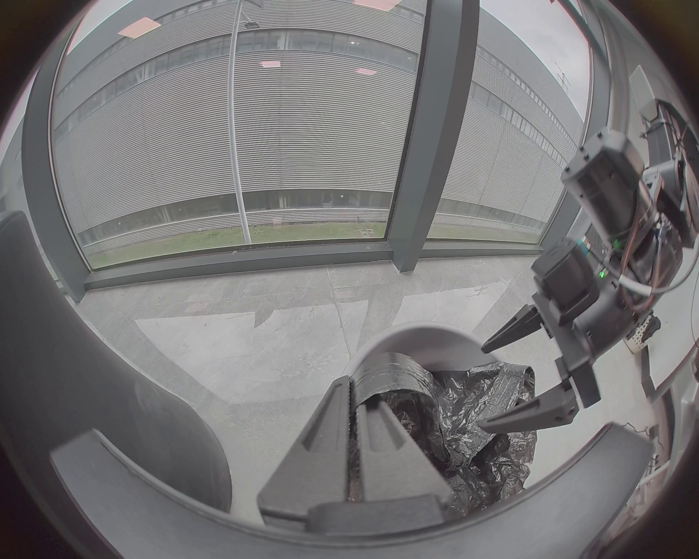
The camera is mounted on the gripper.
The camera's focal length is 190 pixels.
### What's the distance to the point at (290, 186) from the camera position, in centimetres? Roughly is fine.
54 cm

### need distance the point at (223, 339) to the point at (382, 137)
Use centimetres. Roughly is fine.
74 cm

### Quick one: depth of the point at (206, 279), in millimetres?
558 mm

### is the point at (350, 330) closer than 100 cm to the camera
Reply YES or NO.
YES

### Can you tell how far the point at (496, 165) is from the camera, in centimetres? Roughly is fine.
63 cm

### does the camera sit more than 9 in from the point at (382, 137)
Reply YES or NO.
YES

